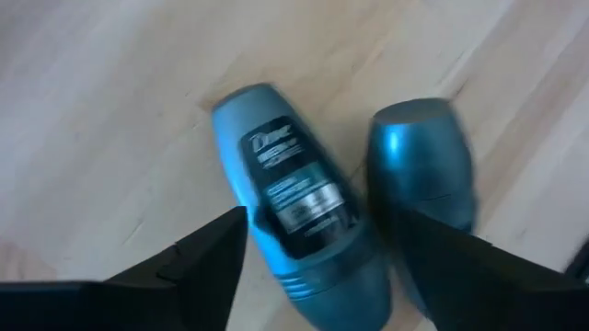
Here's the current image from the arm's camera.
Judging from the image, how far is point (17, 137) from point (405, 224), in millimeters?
155 mm
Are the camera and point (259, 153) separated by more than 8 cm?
yep
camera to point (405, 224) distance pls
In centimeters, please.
10.2 cm
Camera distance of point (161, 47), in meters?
0.128 m
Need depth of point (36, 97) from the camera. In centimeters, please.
12.0 cm
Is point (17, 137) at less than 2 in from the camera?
nope
